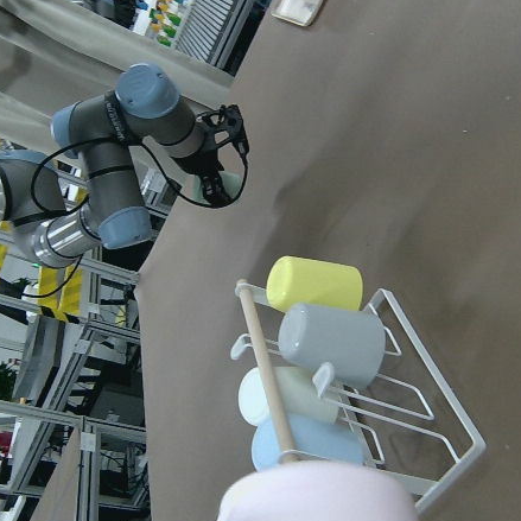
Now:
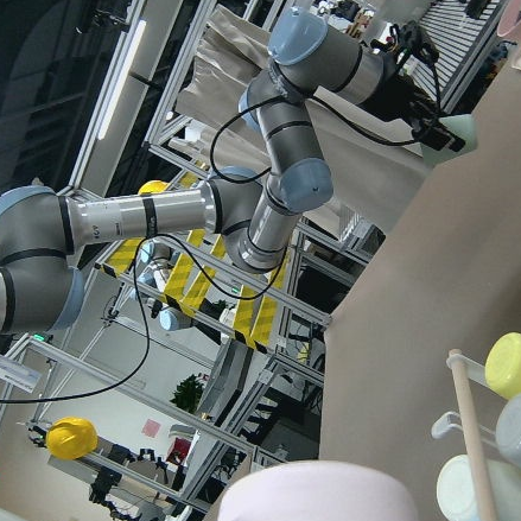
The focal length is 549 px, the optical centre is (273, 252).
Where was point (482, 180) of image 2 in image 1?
[258, 125]
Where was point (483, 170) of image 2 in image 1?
[258, 115]
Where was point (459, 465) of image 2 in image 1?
[253, 376]
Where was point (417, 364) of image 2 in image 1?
[221, 303]
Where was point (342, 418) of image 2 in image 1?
[162, 367]
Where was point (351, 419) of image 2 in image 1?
[170, 366]
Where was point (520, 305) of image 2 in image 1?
[298, 234]
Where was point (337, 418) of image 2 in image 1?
[157, 368]
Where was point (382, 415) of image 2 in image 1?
[197, 355]
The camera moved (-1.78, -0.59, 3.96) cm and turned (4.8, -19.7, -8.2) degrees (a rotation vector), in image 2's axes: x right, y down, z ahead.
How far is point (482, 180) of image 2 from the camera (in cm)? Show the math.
Same point in image 1: (258, 125)
Lens distortion: small
With the camera's turn undone = (258, 125) rotated by (-4.8, 19.7, 8.2) degrees = (467, 180)
Disparity in x = 467 - 482 = -15 px
Pixels from centre = 467 - 273 = 194 px
Depth = (focal length * move right - pixels from centre * move ahead) / disparity = (549 * (-1.78) - 194 * 3.96) / (-15) = (-977.22 - 768.24) / (-15) = -1745.46 / (-15) = 116.4 cm
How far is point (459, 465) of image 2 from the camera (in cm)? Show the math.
Same point in image 1: (253, 376)
Lens distortion: small
With the camera's turn undone = (253, 376) rotated by (-4.8, 19.7, 8.2) degrees = (426, 442)
Disparity in x = 426 - 459 = -33 px
Pixels from centre = 426 - 273 = 153 px
Depth = (focal length * move right - pixels from centre * move ahead) / disparity = (549 * (-1.78) - 153 * 3.96) / (-33) = (-977.22 - 605.88) / (-33) = -1583.1 / (-33) = 48.0 cm
